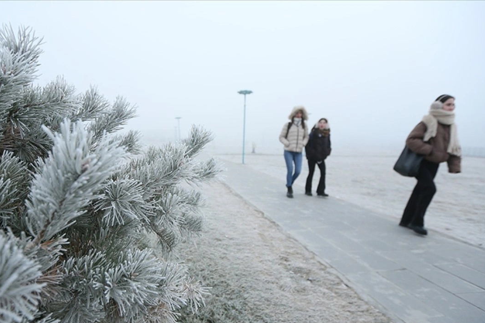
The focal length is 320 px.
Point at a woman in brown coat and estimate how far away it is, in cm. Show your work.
Position in the image: (435, 153)
Opposite edges: (414, 230), (448, 95)
Span in the image = √((448 − 414)² + (230 − 95)²) = 139 px
Physical span ≈ 167.1 cm
Distance = focal length × physical span / span in the image = 320 × 167.1 / 139 = 384.7 cm
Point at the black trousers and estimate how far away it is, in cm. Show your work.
Position in the image: (421, 194)
Opposite edges: (411, 223), (432, 162)
Span in the image = √((432 − 411)² + (223 − 162)²) = 65 px
Physical span ≈ 81.4 cm
Distance = focal length × physical span / span in the image = 320 × 81.4 / 65 = 400.7 cm
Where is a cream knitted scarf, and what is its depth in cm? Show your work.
Position in the image: (445, 121)
Opposite edges: (431, 104), (460, 156)
Span in the image = √((460 − 431)² + (156 − 104)²) = 60 px
Physical span ≈ 69.8 cm
Distance = focal length × physical span / span in the image = 320 × 69.8 / 60 = 372.3 cm
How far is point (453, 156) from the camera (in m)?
3.821
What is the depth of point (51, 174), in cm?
117.1
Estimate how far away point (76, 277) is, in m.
1.443
